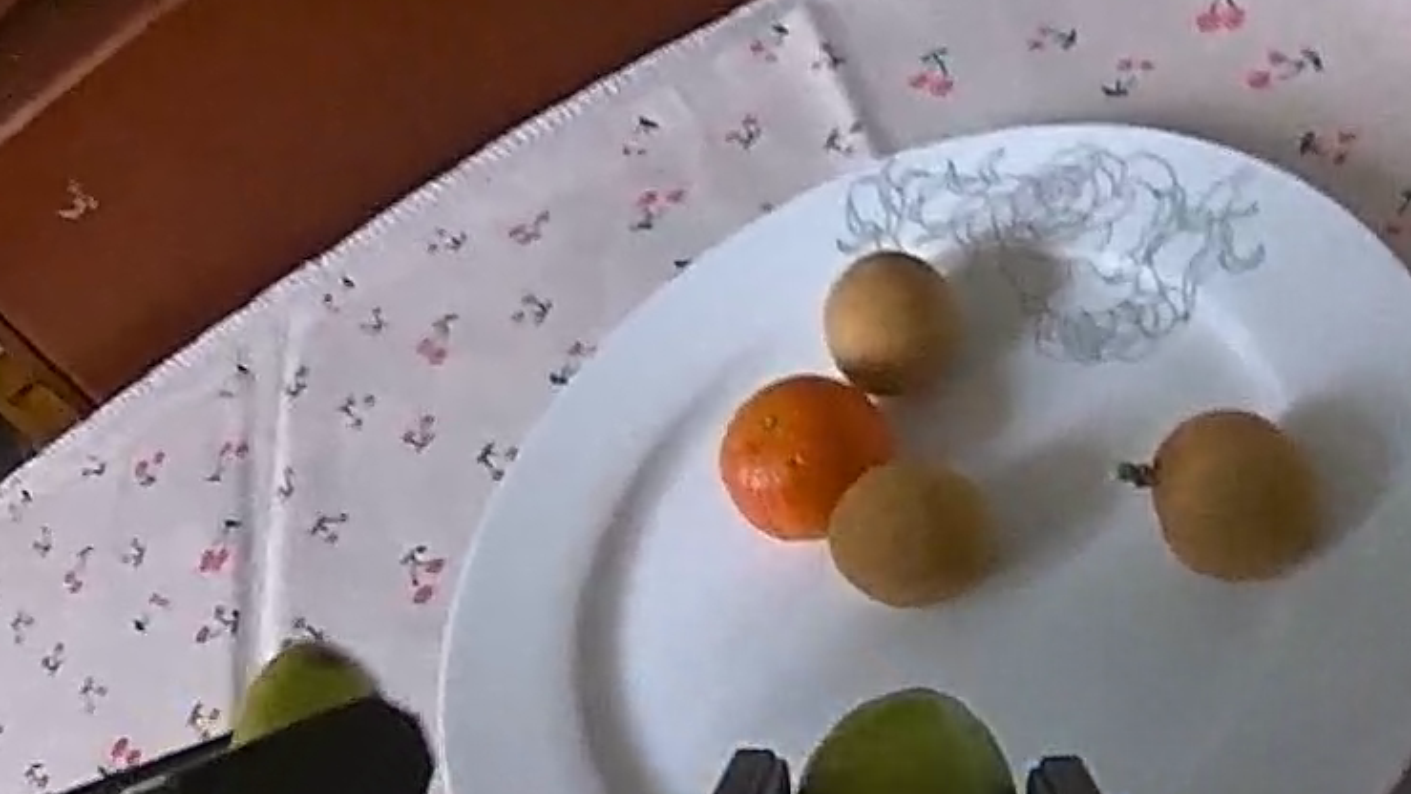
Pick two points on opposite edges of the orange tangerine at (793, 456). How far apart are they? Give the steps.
Actual size ≈ 3.3 cm
Edge pixels: (742, 519), (853, 385)
Apparent size = √((853 - 742)² + (519 - 385)²) = 174 px
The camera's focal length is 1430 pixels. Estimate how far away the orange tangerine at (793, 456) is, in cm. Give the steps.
Distance from the camera = focal length · actual size / apparent size = 1430 · 3.3 / 174 = 27.1 cm
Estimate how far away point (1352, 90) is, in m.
0.294
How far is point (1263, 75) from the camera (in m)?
0.308
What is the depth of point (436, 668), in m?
0.303
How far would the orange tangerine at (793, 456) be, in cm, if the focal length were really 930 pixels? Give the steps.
Distance from the camera = focal length · actual size / apparent size = 930 · 3.3 / 174 = 17.6 cm
